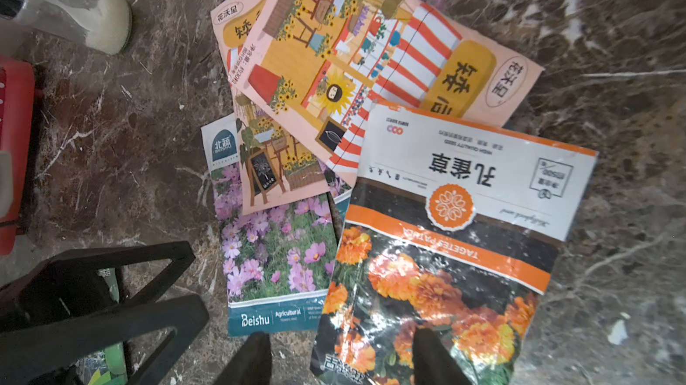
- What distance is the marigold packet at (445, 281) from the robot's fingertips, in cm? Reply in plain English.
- Around 9.4 cm, I'd say.
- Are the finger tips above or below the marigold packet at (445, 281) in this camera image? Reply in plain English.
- The finger tips appear below the marigold packet at (445, 281) in the camera image.
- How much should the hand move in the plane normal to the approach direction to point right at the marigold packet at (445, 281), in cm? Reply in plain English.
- Move 5.9 cm to the right and 3.6 cm down.
